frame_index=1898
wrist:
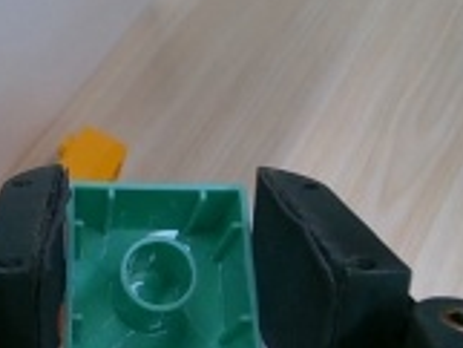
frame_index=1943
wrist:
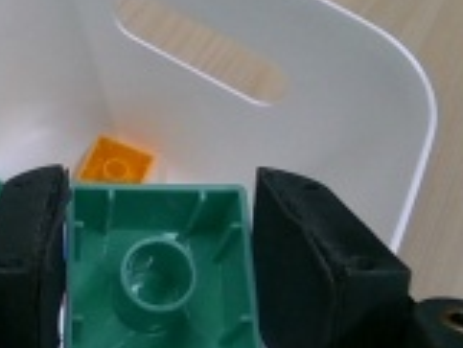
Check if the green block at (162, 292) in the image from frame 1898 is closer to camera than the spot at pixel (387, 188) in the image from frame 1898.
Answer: Yes
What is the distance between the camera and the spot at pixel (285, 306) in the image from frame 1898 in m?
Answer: Approximately 0.087 meters
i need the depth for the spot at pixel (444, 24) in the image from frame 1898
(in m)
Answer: Approximately 0.365 meters
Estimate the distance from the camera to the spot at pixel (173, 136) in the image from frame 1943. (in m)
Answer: Approximately 0.318 meters
